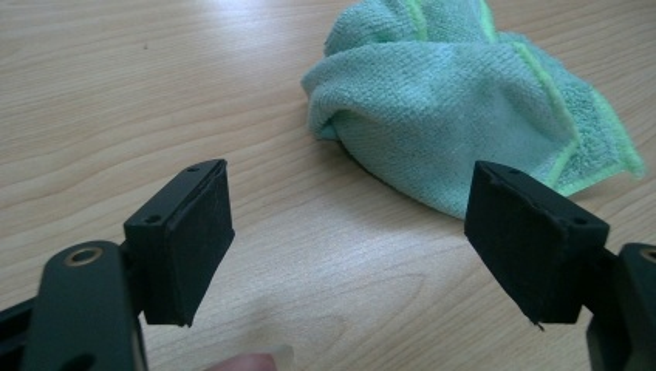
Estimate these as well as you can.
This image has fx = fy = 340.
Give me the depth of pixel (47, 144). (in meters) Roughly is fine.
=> 0.17m
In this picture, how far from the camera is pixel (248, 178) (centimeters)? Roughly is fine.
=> 17cm
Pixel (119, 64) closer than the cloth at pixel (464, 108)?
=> No
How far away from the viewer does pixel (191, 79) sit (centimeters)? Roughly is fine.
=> 21cm
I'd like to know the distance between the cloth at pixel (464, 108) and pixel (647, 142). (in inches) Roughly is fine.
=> 6in
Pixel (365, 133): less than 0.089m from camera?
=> No
